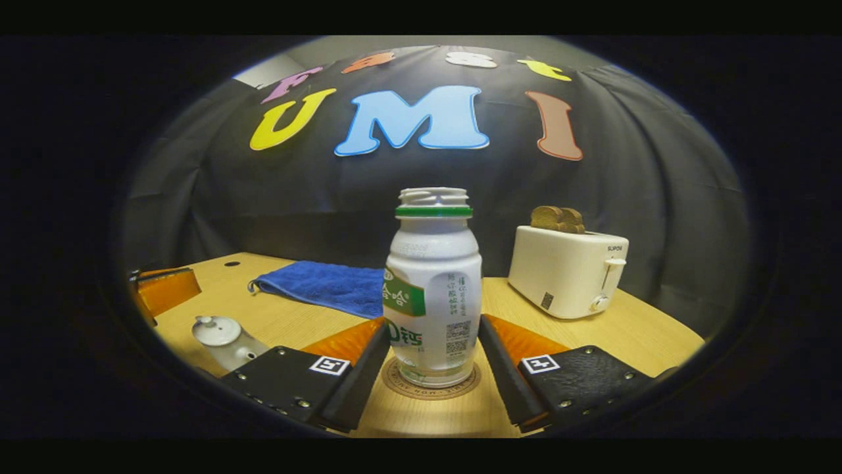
depth of the bottle at <434, 262> (cm): 9.5
straight-line distance the bottle at <434, 262> to the round coaster at <396, 382> (cm): 13.0
the bottle at <434, 262> grasp width (cm): 5.4
